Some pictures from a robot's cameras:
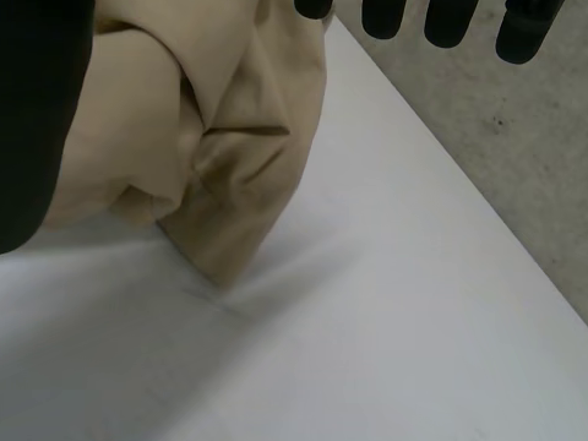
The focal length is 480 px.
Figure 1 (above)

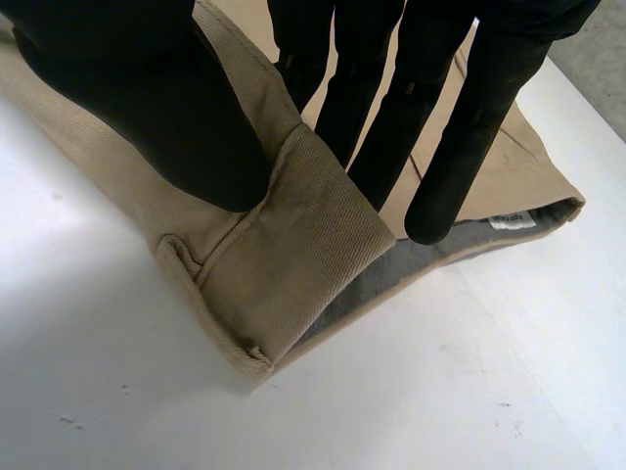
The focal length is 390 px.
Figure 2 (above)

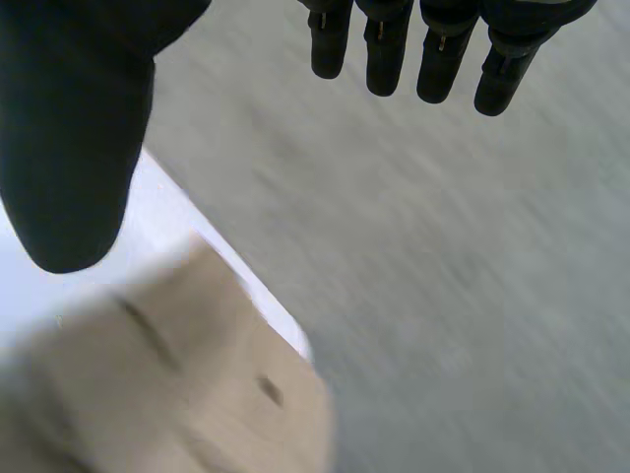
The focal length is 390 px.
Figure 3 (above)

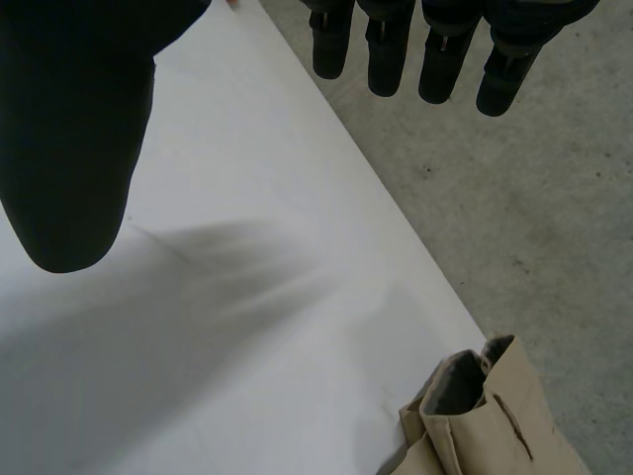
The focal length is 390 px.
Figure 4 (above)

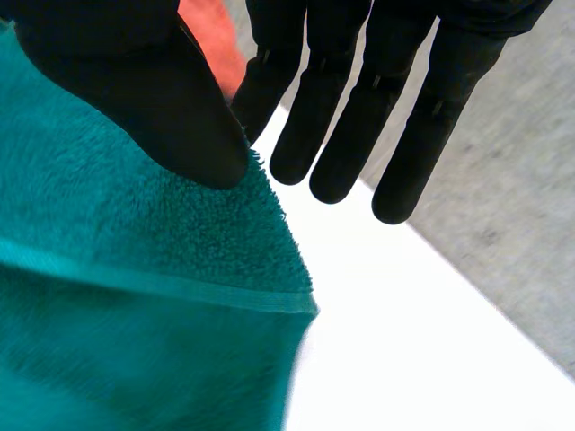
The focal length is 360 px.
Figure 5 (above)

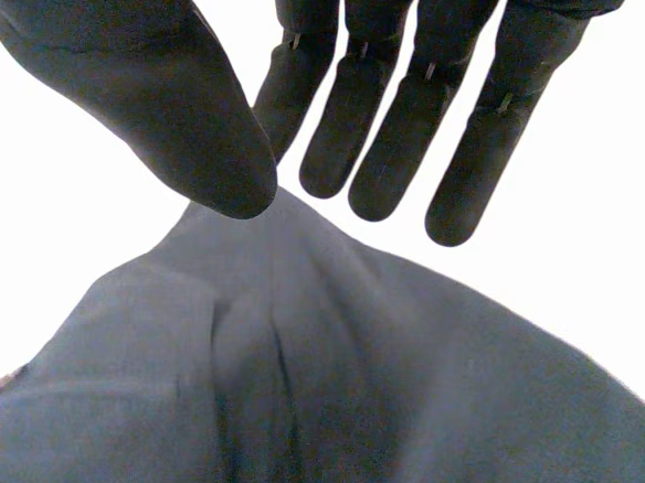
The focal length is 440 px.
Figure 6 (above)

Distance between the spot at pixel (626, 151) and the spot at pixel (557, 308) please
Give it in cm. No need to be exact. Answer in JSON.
{"estimate_cm": 21}
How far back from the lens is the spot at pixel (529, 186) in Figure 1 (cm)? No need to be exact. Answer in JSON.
{"estimate_cm": 63}
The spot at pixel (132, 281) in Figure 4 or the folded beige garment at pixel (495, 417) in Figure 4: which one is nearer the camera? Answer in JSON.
{"estimate": "spot at pixel (132, 281) in Figure 4"}
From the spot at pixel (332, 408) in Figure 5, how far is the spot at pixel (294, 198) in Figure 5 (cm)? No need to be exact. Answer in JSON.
{"estimate_cm": 24}
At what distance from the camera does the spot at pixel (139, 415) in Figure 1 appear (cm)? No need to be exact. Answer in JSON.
{"estimate_cm": 20}
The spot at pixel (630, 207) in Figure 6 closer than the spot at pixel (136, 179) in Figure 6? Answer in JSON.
{"estimate": false}
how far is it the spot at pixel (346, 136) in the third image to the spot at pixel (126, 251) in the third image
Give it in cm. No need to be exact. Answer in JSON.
{"estimate_cm": 33}
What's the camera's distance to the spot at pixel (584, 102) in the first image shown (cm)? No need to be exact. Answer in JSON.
{"estimate_cm": 57}
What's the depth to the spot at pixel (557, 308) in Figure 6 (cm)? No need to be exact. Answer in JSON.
{"estimate_cm": 52}
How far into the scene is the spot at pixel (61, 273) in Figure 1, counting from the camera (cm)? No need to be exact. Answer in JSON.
{"estimate_cm": 21}
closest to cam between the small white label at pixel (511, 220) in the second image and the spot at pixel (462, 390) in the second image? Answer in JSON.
{"estimate": "spot at pixel (462, 390) in the second image"}
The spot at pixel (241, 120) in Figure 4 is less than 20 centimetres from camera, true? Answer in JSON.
{"estimate": false}
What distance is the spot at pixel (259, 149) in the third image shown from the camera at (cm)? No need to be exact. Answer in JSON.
{"estimate_cm": 56}
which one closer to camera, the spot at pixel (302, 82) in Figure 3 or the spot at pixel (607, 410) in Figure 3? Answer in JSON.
{"estimate": "spot at pixel (302, 82) in Figure 3"}
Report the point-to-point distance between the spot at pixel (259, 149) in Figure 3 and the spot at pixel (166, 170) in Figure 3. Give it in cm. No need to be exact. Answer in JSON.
{"estimate_cm": 15}
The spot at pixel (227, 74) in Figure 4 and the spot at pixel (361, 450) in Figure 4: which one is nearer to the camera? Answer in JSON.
{"estimate": "spot at pixel (361, 450) in Figure 4"}
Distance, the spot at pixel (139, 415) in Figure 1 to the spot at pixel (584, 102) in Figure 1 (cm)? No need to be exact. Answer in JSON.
{"estimate_cm": 60}
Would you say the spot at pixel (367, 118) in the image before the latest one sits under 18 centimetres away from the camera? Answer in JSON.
{"estimate": true}
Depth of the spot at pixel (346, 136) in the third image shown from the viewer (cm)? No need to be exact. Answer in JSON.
{"estimate_cm": 55}
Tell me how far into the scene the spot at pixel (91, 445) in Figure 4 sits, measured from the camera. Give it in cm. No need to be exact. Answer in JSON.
{"estimate_cm": 15}
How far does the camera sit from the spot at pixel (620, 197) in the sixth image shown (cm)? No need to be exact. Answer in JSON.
{"estimate_cm": 53}
